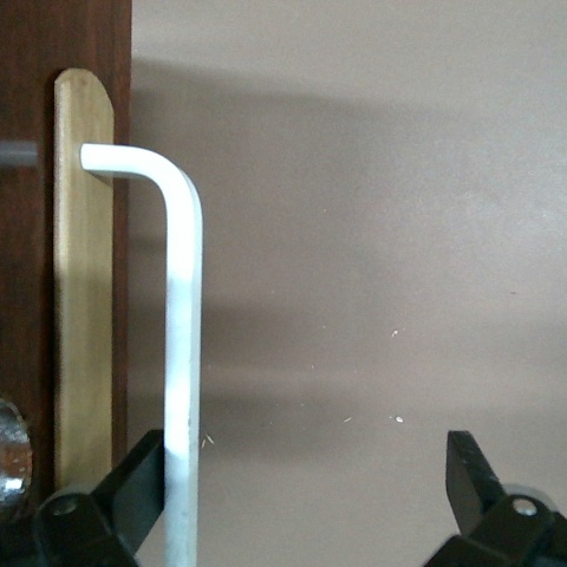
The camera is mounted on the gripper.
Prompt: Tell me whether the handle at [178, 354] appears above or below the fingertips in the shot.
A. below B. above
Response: B

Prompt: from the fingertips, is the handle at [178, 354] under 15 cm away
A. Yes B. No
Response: A

